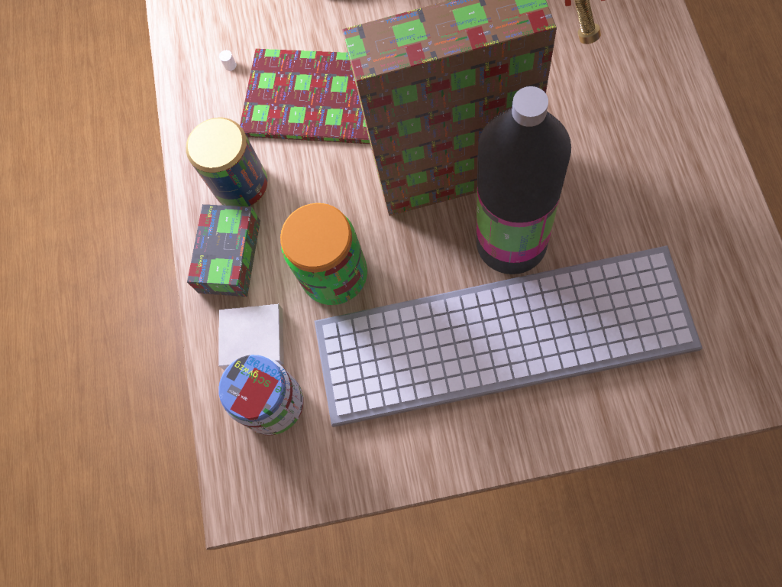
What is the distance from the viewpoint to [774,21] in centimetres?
184.7

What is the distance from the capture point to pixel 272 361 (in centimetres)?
82.5

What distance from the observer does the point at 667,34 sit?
101.7 cm

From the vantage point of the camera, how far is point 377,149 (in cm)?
81.3

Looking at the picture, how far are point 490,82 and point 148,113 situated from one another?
141.3 centimetres

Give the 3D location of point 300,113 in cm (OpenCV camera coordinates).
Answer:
(-12.1, -24.1, 102.1)

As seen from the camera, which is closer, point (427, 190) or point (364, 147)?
point (427, 190)

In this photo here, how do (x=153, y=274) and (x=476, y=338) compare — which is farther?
(x=153, y=274)

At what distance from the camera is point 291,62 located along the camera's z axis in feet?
3.440

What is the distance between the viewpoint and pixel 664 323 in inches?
34.50

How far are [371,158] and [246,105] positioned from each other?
0.190 m

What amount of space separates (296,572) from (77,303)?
80.6cm

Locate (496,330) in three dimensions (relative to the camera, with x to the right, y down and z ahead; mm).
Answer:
(123, 43, 893)

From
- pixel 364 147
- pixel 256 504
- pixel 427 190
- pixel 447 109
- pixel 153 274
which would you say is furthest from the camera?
pixel 153 274

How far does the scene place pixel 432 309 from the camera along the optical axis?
909 mm

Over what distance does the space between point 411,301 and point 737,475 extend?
0.971 m

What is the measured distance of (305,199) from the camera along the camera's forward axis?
0.992 meters

